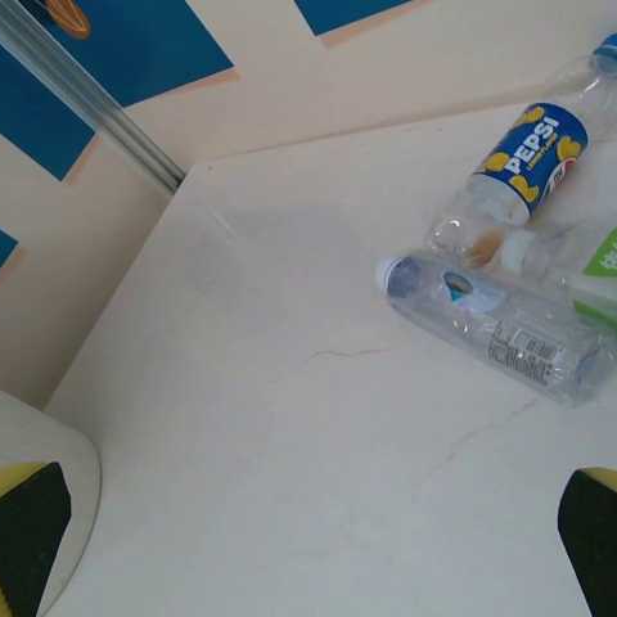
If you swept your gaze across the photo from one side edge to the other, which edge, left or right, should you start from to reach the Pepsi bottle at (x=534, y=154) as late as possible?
Left
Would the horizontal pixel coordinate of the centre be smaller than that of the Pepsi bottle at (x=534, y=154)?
Yes
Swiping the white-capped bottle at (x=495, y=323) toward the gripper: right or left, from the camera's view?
Left
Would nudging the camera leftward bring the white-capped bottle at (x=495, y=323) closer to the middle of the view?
No
